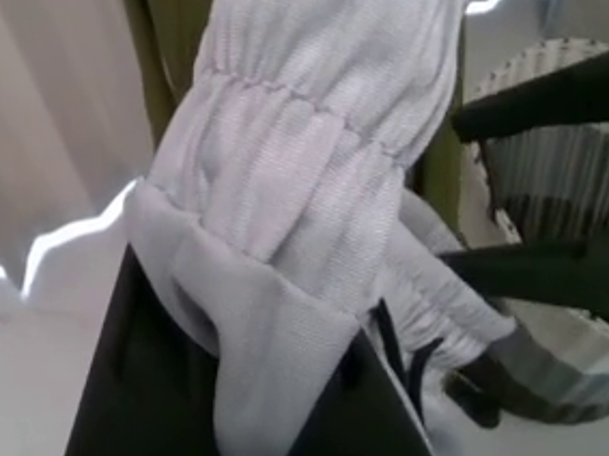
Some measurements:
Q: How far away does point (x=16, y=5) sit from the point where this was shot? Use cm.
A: 117.7 cm
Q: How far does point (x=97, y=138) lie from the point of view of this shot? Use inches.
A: 58.4 in
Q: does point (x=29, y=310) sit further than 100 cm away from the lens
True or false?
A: True
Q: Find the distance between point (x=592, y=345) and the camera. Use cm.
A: 89.5 cm
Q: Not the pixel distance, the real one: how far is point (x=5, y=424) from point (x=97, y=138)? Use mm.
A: 628 mm
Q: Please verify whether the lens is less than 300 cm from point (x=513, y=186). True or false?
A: True
